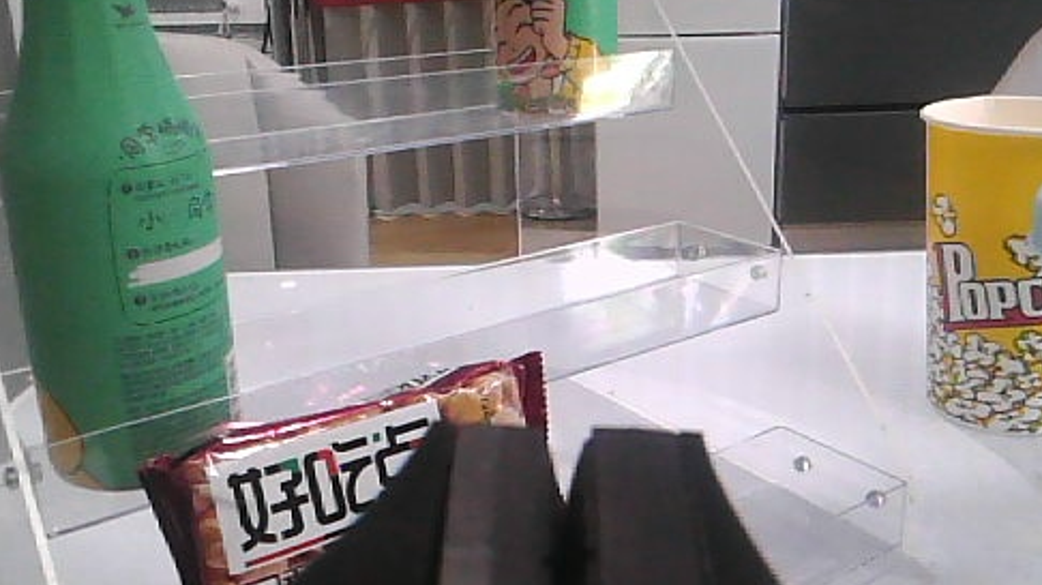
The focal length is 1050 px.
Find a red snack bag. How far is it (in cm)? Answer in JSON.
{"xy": [249, 504], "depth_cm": 32.6}
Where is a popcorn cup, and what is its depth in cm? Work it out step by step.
Position in the image: (1006, 316)
Edges: (1039, 97), (1039, 433)
Span in the image = 433 - 97 = 336 px
Physical span: about 19.6 cm
Depth = focal length * physical span / span in the image = 1050 * 19.6 / 336 = 61.2 cm
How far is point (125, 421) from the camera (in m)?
0.35
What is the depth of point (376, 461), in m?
0.35
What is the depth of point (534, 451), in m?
0.11
